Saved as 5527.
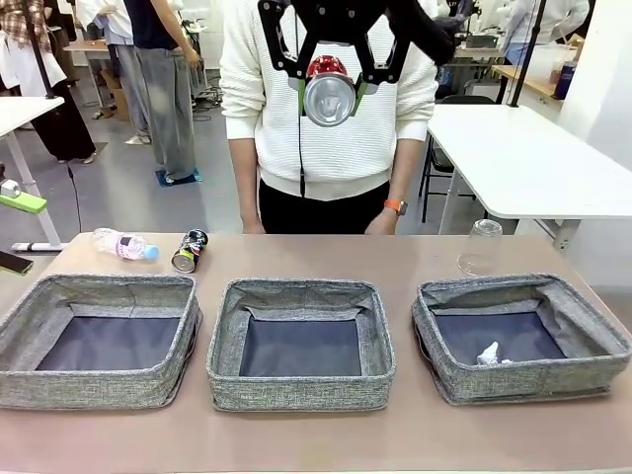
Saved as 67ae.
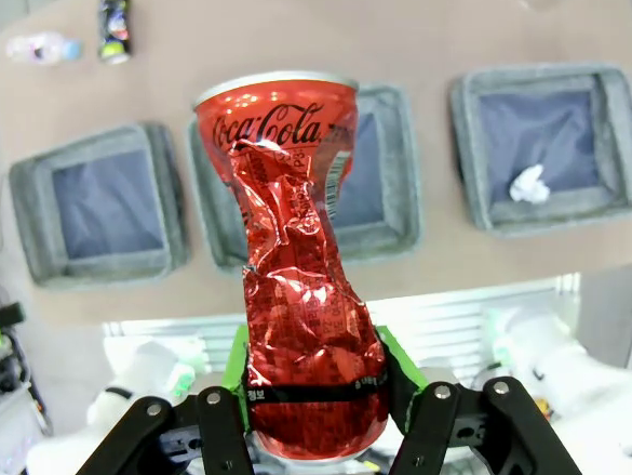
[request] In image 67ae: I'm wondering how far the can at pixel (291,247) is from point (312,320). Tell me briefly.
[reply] The distance is about 0.9 in.
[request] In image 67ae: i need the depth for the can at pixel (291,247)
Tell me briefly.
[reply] Looks like 4.9 in.
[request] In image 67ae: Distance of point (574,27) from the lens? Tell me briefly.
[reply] Close to 18.8 in.
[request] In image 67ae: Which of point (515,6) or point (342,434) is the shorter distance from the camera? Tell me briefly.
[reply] Should be point (342,434).
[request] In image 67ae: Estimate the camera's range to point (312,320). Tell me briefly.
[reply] Around 4.8 in.
